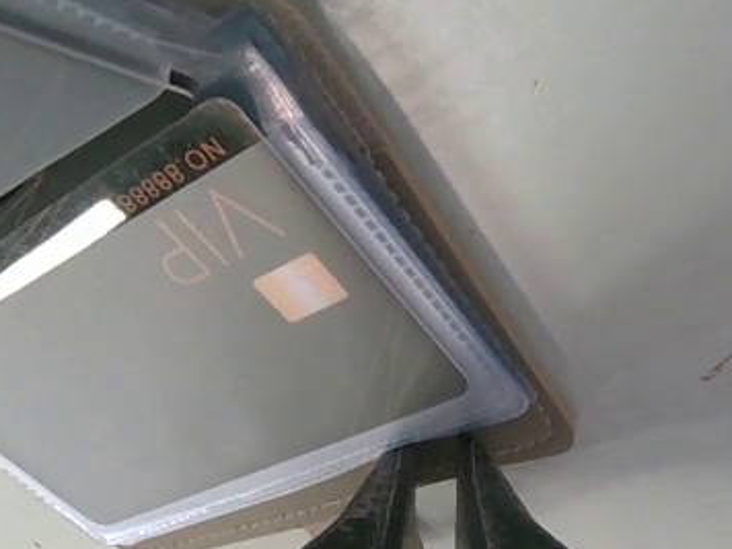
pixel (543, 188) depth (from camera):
0.115m
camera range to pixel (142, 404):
0.144m
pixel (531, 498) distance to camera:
0.152m
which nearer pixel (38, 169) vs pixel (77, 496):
pixel (38, 169)
